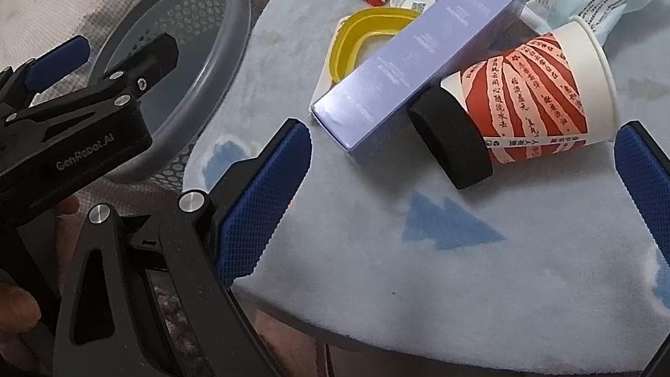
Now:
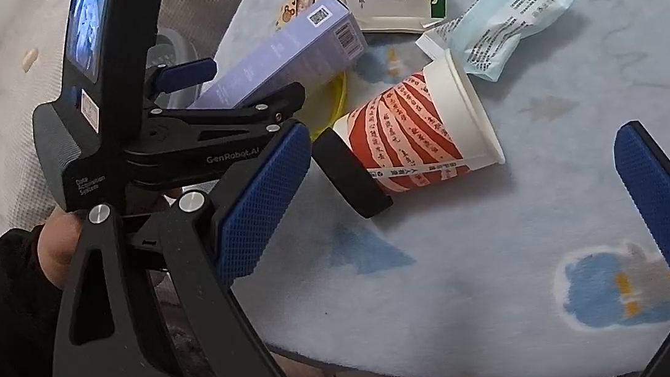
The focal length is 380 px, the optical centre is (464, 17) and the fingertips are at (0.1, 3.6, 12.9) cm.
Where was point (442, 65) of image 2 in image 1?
[578, 29]
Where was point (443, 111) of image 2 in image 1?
[581, 81]
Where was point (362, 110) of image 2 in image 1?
[480, 72]
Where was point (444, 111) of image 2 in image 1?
[582, 81]
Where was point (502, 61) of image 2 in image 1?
[607, 37]
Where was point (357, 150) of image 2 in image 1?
[476, 115]
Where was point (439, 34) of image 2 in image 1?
[541, 2]
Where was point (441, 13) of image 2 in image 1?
out of view
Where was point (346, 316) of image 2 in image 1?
[418, 297]
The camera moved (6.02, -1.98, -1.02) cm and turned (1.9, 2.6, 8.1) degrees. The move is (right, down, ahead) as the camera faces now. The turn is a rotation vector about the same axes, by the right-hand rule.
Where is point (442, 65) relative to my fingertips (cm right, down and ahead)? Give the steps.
Same point in image 1: (578, 29)
Lens distortion: small
With the camera's turn undone = (578, 29) rotated by (-1.9, -2.6, -8.1) degrees = (561, 27)
Shift in x = 561 - 442 = 119 px
Pixels from centre = 561 - 464 = 97 px
Depth = (focal length * move right - pixels from centre * move ahead) / shift = (380 * 6.02 - 97 * (-1.02)) / 119 = (2287.6 - (-98.94)) / 119 = 2386.54 / 119 = 20.1 cm
Right of the camera = (x - centre x) * depth / focal length = (442 - 464) * 20.1 / 380 = -1.2 cm
Down from the camera = (y - centre y) * depth / focal length = (65 - 17) * 20.1 / 380 = 2.5 cm
From the fingertips = (right, down, depth) - fingertips = (-1.2, 2.5, 20.1) - (0.1, 3.6, 12.9) = (-1.3, -1.1, 7.2) cm
If I closed now, would that point be between the fingertips? no
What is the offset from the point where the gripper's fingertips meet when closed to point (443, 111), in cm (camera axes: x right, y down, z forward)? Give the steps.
Same point in image 1: (581, 81)
Lens distortion: small
With the camera's turn undone = (581, 81) rotated by (-1.9, -2.6, -8.1) degrees = (572, 77)
Shift in x = 572 - 443 = 129 px
Pixels from centre = 572 - 464 = 108 px
Depth = (focal length * move right - pixels from centre * move ahead) / shift = (380 * 6.02 - 108 * (-1.02)) / 129 = (2287.6 - (-110.16)) / 129 = 2397.76 / 129 = 18.6 cm
Right of the camera = (x - centre x) * depth / focal length = (443 - 464) * 18.6 / 380 = -1.0 cm
Down from the camera = (y - centre y) * depth / focal length = (111 - 17) * 18.6 / 380 = 4.6 cm
From the fingertips = (right, down, depth) - fingertips = (-1.0, 4.6, 18.6) - (0.1, 3.6, 12.9) = (-1.1, 1.0, 5.7) cm
If I closed now, would that point be between the fingertips? no
